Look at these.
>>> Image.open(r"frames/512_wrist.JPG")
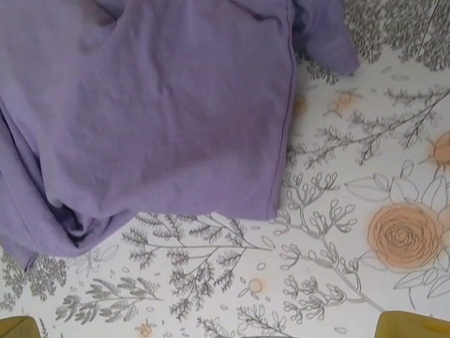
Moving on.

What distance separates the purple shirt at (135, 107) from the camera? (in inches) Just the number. 10.0
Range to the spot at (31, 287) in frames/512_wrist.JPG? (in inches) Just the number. 12.5
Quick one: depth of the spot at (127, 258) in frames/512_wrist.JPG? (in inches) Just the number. 11.2
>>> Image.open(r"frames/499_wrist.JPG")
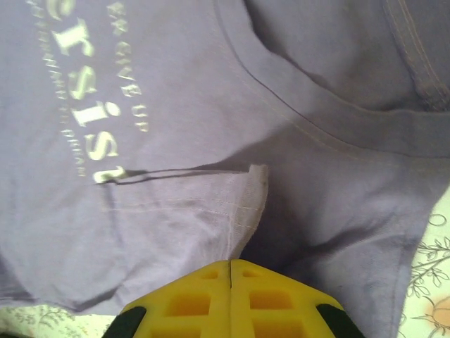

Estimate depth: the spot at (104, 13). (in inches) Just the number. 7.1
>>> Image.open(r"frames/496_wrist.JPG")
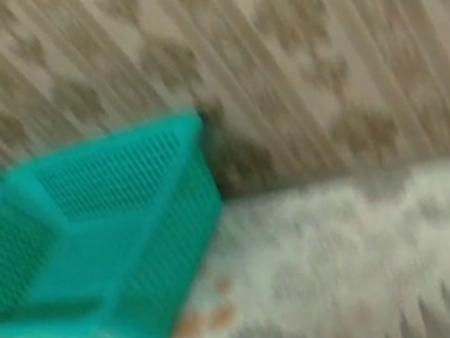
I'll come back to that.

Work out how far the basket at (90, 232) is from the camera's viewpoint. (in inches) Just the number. 34.5
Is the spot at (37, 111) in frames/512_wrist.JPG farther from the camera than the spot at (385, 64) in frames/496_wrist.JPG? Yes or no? No.
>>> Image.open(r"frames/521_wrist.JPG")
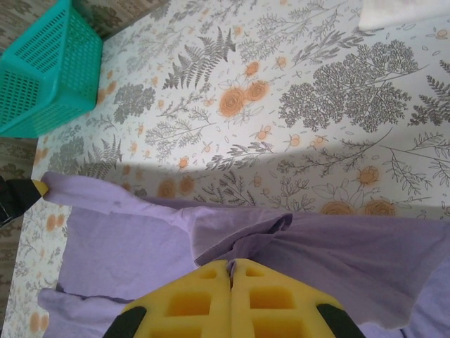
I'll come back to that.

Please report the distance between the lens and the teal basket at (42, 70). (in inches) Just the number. 30.8
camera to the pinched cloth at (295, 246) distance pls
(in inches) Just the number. 11.4
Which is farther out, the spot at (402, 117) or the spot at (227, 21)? spot at (227, 21)
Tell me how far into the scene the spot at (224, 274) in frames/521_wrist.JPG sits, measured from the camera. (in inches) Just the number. 3.1
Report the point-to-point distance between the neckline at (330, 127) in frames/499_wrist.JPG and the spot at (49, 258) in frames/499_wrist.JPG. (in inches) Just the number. 13.1
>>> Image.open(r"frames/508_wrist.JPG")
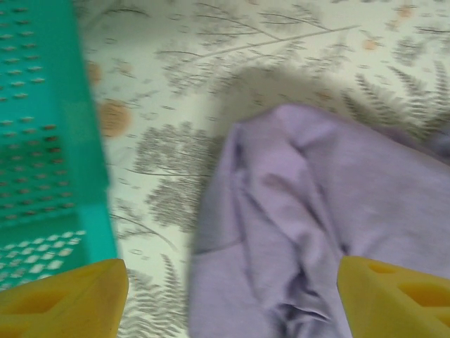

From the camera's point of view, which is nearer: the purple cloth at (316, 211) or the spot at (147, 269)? purple cloth at (316, 211)
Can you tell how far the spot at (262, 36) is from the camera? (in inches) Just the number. 8.8
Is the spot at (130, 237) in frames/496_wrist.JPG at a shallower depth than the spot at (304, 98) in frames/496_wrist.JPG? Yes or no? No.
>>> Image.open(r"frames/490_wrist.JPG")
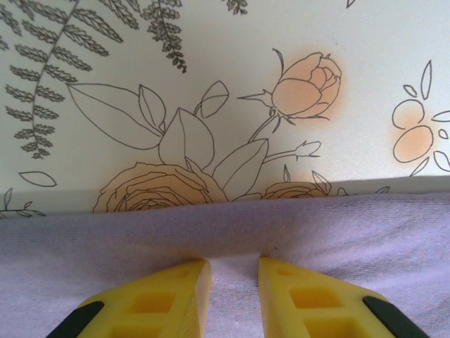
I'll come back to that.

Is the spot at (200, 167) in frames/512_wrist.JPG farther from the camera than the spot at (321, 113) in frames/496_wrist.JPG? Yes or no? No.
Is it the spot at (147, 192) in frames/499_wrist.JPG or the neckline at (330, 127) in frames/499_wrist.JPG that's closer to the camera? neckline at (330, 127) in frames/499_wrist.JPG
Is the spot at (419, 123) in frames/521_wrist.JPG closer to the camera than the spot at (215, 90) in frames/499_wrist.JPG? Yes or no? No.
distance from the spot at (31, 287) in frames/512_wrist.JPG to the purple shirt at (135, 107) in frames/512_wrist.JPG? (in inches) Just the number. 7.9
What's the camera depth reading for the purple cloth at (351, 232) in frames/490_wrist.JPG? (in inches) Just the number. 3.4
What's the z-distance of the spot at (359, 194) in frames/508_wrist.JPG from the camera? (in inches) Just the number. 7.4
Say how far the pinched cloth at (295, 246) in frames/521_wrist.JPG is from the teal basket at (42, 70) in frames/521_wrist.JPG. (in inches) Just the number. 34.0
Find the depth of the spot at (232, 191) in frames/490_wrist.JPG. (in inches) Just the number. 3.3
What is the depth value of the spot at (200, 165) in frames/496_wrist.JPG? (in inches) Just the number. 26.8
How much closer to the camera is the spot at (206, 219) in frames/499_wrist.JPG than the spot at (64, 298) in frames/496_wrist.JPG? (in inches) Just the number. 24.9
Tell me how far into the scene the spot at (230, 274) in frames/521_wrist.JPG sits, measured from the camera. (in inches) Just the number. 3.1
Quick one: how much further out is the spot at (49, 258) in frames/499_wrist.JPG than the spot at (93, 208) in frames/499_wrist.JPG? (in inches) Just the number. 2.7
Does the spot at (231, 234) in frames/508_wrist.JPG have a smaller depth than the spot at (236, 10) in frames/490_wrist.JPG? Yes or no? No.
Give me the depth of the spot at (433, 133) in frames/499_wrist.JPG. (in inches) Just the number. 4.4
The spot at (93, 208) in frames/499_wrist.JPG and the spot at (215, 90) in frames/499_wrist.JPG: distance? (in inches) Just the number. 6.4
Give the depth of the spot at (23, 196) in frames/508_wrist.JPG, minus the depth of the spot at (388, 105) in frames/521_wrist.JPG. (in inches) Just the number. -3.0
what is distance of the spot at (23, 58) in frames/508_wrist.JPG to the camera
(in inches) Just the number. 8.2
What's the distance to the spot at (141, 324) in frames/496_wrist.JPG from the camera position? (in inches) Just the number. 23.7
